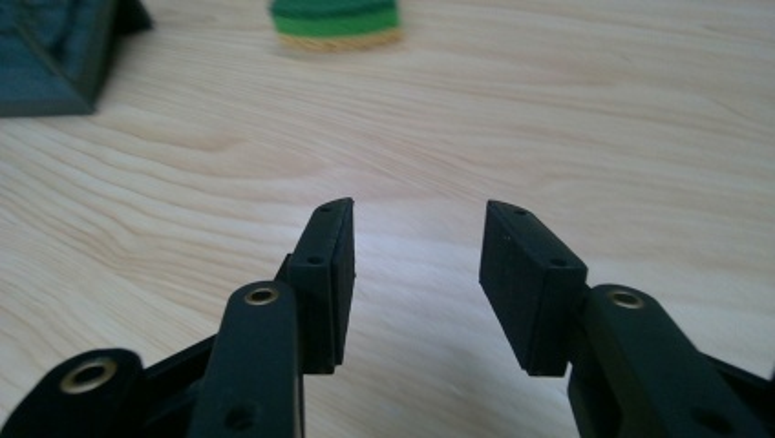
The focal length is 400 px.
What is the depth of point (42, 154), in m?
0.216
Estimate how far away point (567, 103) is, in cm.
19.5
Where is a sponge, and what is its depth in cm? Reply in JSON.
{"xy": [318, 24], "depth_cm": 22.6}
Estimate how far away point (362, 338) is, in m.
0.140
